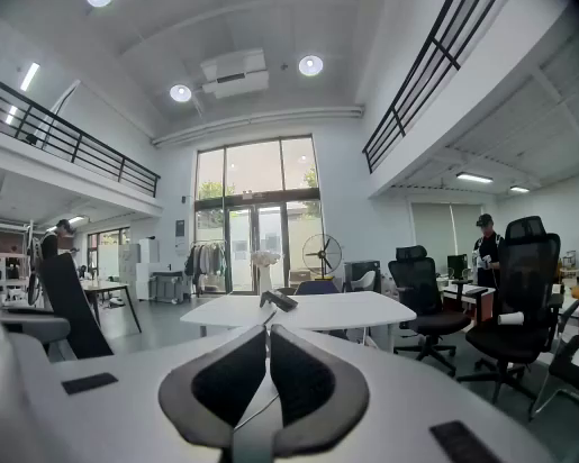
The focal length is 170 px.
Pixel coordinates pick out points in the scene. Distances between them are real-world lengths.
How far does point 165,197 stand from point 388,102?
20.186 feet

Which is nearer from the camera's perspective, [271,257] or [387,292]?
[271,257]

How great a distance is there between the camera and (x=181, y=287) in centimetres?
357.4

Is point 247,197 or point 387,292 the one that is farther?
point 247,197

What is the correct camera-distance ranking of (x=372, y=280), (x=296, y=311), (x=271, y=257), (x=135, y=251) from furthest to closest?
(x=135, y=251) → (x=372, y=280) → (x=271, y=257) → (x=296, y=311)

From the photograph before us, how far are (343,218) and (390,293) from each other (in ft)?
6.553

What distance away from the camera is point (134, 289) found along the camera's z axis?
3.502m

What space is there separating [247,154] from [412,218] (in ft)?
15.938

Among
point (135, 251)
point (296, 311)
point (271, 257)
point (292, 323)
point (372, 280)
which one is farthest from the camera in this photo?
point (135, 251)

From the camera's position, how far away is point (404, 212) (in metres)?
3.991

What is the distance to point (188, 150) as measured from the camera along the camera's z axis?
457.5cm

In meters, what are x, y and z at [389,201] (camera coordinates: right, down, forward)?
(2.538, -0.772, 4.056)

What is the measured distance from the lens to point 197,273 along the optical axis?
12.396ft

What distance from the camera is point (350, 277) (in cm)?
323.0

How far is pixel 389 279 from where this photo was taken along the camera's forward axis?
3424 mm

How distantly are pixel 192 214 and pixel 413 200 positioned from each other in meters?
6.000

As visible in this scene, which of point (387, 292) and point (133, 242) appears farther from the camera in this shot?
point (133, 242)

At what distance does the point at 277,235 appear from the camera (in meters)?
4.389

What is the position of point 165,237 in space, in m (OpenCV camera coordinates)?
(-3.542, 0.134, 4.151)

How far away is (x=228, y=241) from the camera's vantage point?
14.417 ft

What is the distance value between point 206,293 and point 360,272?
156.48 inches

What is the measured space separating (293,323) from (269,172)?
4.518m

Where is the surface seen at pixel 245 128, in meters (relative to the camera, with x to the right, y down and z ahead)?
(-1.240, -3.095, 4.592)
